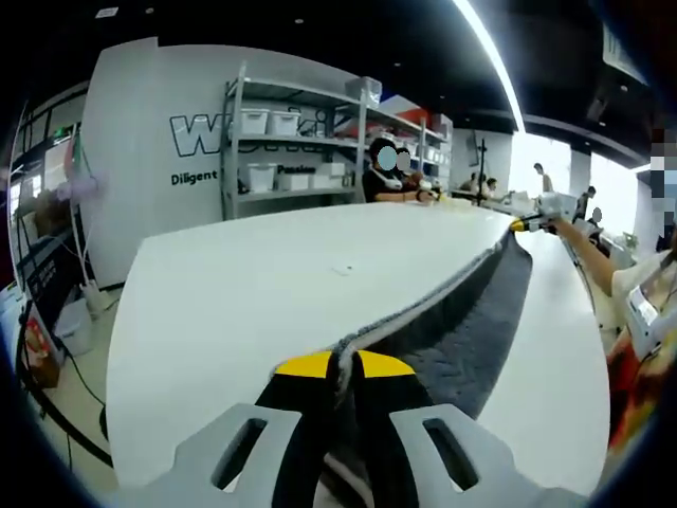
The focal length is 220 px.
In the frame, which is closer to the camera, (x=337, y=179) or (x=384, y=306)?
(x=384, y=306)

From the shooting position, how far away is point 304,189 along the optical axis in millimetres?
2270

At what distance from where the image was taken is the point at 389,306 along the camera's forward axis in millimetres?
348

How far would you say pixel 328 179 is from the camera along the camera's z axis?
246.1 centimetres

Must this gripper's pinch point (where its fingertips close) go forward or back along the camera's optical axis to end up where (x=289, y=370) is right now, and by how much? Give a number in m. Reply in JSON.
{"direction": "back", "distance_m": 0.032}

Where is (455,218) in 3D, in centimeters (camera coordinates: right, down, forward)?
(61.6, -19.1, 110.9)

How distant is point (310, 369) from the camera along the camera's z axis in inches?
3.68

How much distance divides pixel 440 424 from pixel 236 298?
13.77 inches

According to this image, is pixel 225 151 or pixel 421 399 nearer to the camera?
pixel 421 399

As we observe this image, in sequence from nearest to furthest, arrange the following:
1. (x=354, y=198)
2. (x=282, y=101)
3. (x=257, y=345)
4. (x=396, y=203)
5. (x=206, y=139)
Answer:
1. (x=257, y=345)
2. (x=396, y=203)
3. (x=206, y=139)
4. (x=282, y=101)
5. (x=354, y=198)

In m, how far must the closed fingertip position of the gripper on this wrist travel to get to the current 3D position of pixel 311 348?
0.152

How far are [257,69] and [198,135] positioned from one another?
3.581 feet

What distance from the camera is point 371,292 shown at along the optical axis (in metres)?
0.387

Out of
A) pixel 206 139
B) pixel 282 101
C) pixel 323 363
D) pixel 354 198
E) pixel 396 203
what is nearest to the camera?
pixel 323 363

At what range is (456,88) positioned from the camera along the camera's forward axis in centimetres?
290.5

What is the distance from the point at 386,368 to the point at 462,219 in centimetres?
121.3

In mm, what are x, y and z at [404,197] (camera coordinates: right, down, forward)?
(425, -384, 1470)

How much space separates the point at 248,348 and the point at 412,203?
1.446 m

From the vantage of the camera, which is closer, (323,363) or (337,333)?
(323,363)

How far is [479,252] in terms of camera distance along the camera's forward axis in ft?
2.014

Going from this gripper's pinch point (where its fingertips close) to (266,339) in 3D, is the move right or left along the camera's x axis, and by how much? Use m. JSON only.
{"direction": "left", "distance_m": 0.096}

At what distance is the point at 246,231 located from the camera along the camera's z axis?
0.693 meters

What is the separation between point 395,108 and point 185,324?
4.589 metres

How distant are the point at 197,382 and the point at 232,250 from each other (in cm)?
40.9

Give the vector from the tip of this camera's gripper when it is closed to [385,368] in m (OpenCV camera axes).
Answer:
(0.023, 0.003, -0.030)

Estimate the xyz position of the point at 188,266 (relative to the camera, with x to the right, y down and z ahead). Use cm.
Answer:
(-35.5, 2.9, 43.1)

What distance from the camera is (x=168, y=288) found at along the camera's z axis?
337 millimetres
